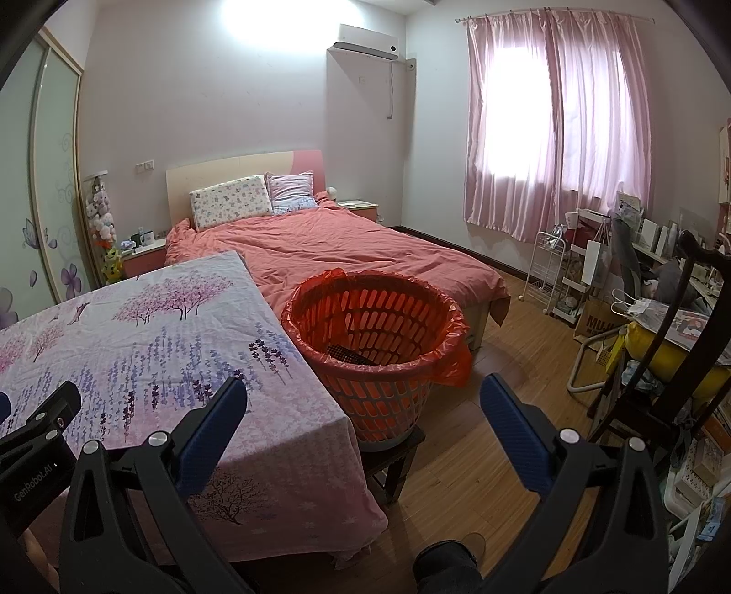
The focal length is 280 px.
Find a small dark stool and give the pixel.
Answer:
(393, 462)

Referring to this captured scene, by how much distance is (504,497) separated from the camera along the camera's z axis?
699 millimetres

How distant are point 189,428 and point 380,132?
3.331m

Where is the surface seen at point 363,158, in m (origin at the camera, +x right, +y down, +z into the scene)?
(-0.029, -1.523, 2.826)

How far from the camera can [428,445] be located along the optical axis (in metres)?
0.932

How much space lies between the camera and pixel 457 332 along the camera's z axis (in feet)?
1.227

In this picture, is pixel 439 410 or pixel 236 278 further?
pixel 439 410

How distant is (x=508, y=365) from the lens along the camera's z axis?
1327 millimetres

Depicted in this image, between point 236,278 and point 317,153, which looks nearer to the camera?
point 236,278

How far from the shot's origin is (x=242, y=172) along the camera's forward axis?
210.9cm

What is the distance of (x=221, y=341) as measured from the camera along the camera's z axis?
335 millimetres

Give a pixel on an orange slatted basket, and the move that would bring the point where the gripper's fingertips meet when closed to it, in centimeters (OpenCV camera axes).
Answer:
[379, 329], offset (2.8, 2.8, 45.4)

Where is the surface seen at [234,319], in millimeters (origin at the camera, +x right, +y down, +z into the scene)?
(-193, 31, 381)

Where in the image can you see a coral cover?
[347,247]

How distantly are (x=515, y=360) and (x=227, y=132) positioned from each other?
2756 mm

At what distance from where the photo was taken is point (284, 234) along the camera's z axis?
1737 millimetres

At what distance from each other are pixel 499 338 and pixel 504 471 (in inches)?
35.10

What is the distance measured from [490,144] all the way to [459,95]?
686 millimetres

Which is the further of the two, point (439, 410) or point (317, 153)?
point (317, 153)

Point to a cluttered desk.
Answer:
(640, 283)

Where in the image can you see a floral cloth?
[151,347]

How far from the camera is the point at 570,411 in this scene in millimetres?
988
